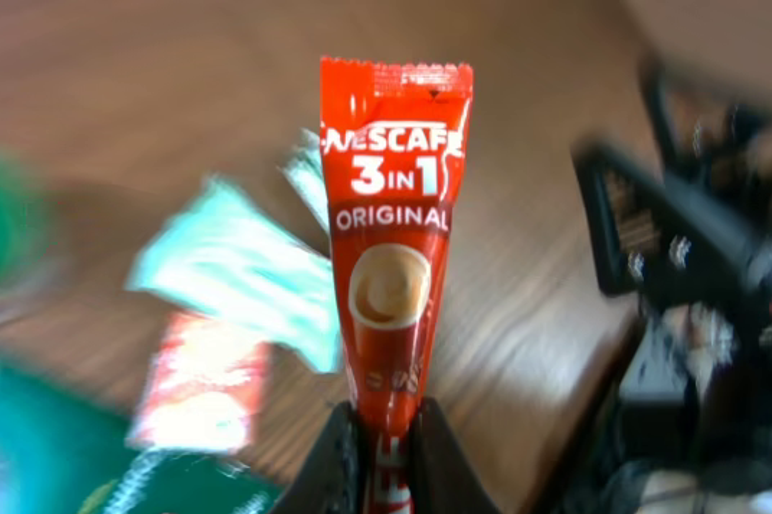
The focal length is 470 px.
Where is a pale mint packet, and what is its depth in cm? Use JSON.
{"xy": [223, 264], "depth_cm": 29.3}
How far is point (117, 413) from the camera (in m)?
0.254
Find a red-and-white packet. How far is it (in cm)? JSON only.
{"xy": [202, 400], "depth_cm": 27.7}
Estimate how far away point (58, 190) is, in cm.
27.3
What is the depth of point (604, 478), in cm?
36.9
